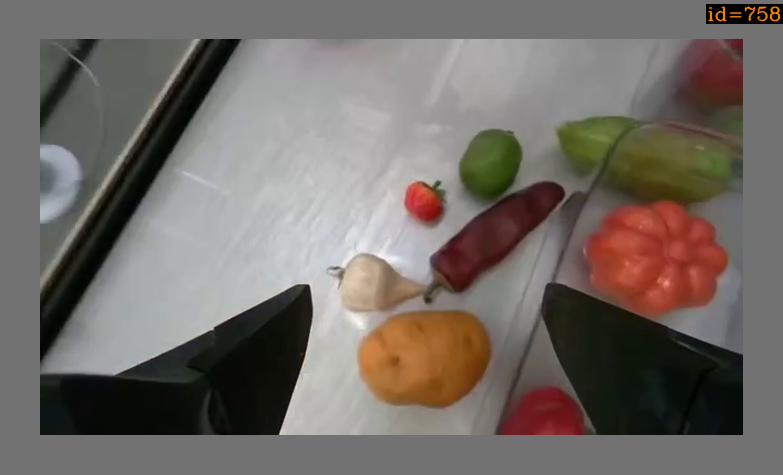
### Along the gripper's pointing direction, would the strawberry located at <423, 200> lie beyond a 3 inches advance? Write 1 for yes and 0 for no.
1

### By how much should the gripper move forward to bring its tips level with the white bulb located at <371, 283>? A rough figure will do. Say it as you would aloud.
five inches

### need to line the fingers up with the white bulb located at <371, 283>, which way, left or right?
left

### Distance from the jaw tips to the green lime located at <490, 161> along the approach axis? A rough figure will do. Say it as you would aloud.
seven inches

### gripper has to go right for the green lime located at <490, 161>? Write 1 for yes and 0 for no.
1

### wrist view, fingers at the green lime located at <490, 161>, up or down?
up

